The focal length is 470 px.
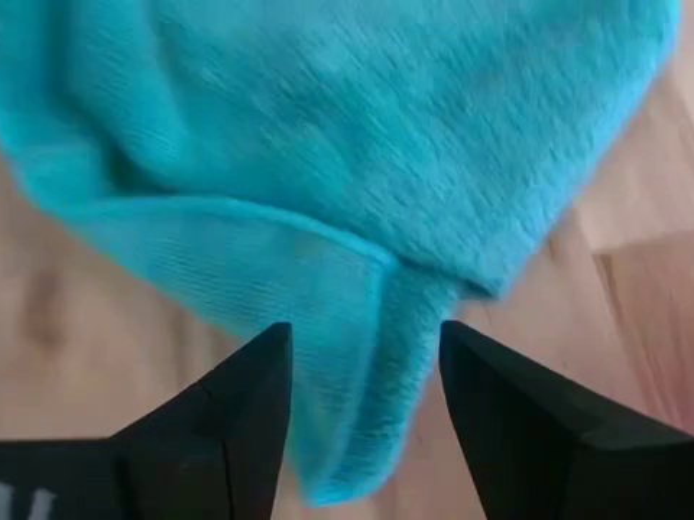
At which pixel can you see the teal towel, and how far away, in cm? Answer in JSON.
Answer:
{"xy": [333, 161], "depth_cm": 16.3}

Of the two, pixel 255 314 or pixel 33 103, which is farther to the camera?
pixel 33 103

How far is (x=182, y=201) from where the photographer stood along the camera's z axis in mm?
167

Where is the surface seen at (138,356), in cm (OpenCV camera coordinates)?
(-7.6, 3.5, 16.6)

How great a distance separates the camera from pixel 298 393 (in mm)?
152

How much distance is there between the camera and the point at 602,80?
154 millimetres

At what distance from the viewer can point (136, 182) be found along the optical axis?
17.8 centimetres

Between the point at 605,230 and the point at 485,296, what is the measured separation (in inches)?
1.75

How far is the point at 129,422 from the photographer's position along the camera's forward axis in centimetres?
16.2

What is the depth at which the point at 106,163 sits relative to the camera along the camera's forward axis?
17.9 cm

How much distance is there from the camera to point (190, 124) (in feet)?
0.576

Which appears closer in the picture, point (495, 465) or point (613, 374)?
point (495, 465)

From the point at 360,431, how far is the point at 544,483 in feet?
0.284

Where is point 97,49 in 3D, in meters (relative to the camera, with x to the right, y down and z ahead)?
(-0.098, -0.082, 0.178)

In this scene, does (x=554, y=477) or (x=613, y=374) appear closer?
(x=554, y=477)

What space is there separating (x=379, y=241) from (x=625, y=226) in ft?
0.260

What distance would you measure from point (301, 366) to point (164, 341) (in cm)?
5.3

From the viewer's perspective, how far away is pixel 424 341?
149 millimetres
